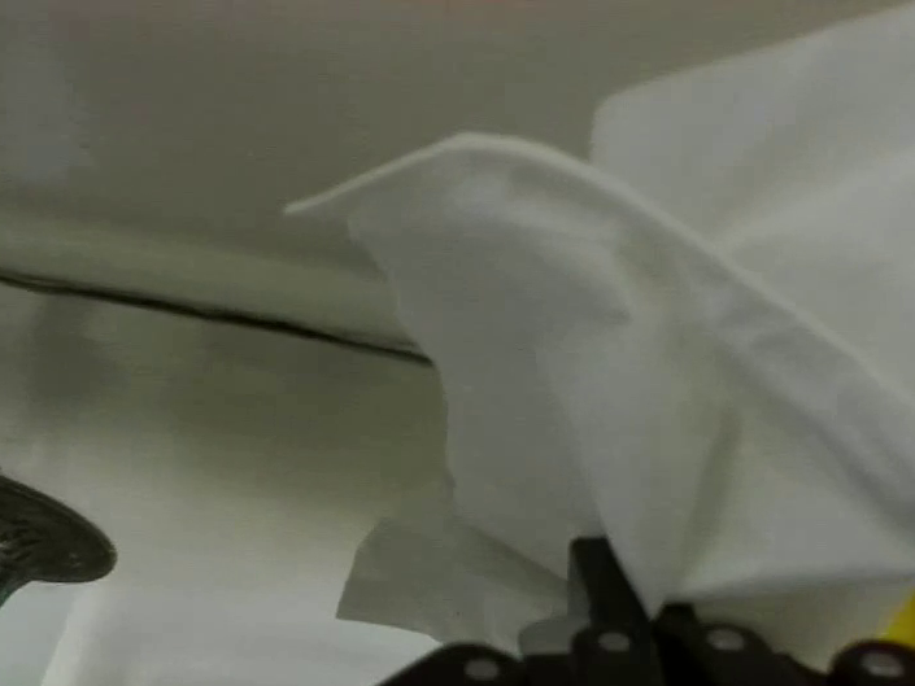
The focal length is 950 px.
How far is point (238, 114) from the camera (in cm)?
17.9
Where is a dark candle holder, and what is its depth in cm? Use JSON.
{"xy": [7, 540], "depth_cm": 35.0}
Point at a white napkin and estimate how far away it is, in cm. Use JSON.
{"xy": [745, 319], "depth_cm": 13.7}
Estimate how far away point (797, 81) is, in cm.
14.5
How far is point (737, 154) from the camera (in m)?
0.147
